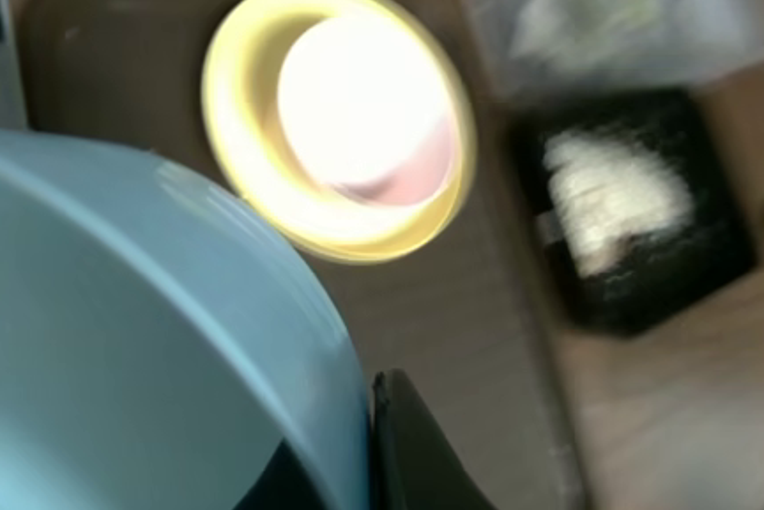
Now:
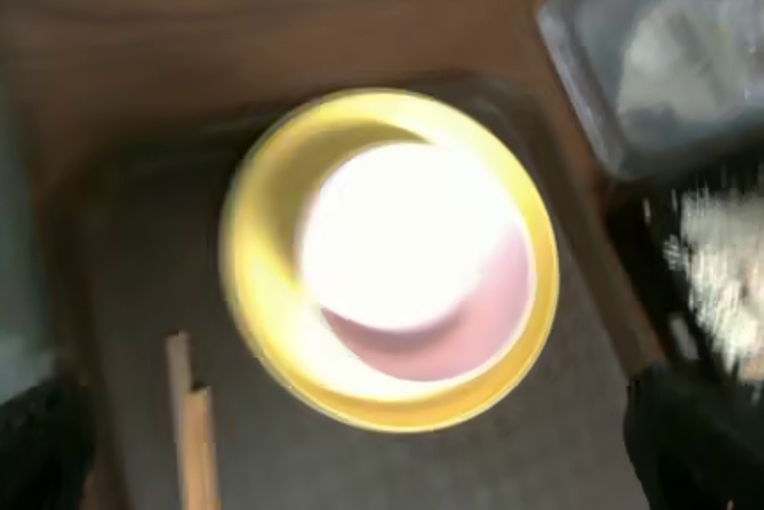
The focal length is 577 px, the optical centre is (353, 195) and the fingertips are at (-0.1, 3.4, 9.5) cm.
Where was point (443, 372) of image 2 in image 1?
[380, 217]
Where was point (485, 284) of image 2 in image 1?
[415, 159]
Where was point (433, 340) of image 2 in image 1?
[370, 196]
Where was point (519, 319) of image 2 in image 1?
[441, 182]
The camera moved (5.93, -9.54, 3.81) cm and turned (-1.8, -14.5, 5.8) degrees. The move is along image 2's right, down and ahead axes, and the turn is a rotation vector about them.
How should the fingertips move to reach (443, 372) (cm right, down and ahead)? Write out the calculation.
In image 1: (380, 217)
Lens distortion: small
Without the rotation = (380, 217) rotated by (1.8, 14.5, -5.8) degrees = (532, 189)
Parallax in y = 189 - 372 = -183 px
Pixels from centre = 189 - 195 = -6 px
Depth = (focal length * move down - pixels from centre * move ahead) / parallax = (577 * (-9.54) - (-6) * 3.81) / (-183) = (-5504.58 - (-22.86)) / (-183) = -5481.72 / (-183) = 30.0 cm
Right of the camera = (x - centre x) * depth / focal length = (443 - 353) * 30.0 / 577 = 4.7 cm
Down from the camera = (y - centre y) * depth / focal length = (372 - 195) * 30.0 / 577 = 9.2 cm
From the fingertips = (right, down, depth) - fingertips = (4.7, 9.2, 30.0) - (-0.1, 3.4, 9.5) = (4.8, 5.8, 20.5) cm
Between the fingers? no
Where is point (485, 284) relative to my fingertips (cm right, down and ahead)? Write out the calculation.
In image 1: (415, 159)
Lens distortion: small
Without the rotation = (415, 159) rotated by (1.8, 14.5, -5.8) degrees = (565, 124)
Parallax in y = 124 - 284 = -160 px
Pixels from centre = 124 - 195 = -71 px
Depth = (focal length * move down - pixels from centre * move ahead) / parallax = (577 * (-9.54) - (-71) * 3.81) / (-160) = (-5504.58 - (-270.51)) / (-160) = -5234.07 / (-160) = 32.7 cm
Right of the camera = (x - centre x) * depth / focal length = (485 - 353) * 32.7 / 577 = 7.5 cm
Down from the camera = (y - centre y) * depth / focal length = (284 - 195) * 32.7 / 577 = 5.0 cm
From the fingertips = (right, down, depth) - fingertips = (7.5, 5.0, 32.7) - (-0.1, 3.4, 9.5) = (7.6, 1.6, 23.2) cm
Between the fingers? no
